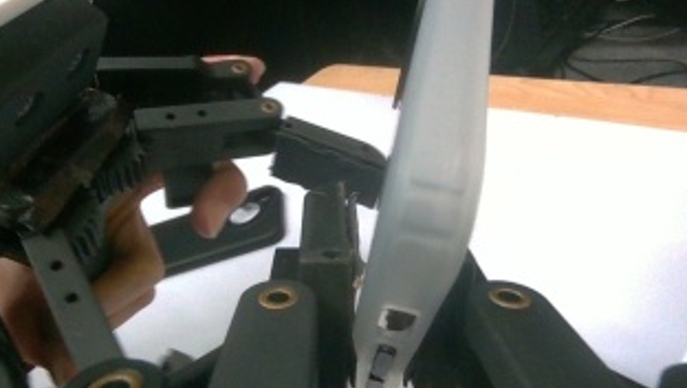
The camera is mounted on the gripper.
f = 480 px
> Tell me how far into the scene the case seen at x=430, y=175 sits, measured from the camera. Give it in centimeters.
6.0 centimeters
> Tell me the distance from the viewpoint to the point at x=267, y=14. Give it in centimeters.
140.8 centimeters
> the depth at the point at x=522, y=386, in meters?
0.057 meters
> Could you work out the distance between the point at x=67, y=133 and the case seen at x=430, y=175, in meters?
0.120 meters
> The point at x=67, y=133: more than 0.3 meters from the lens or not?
No
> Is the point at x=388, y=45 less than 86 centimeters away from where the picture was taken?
No
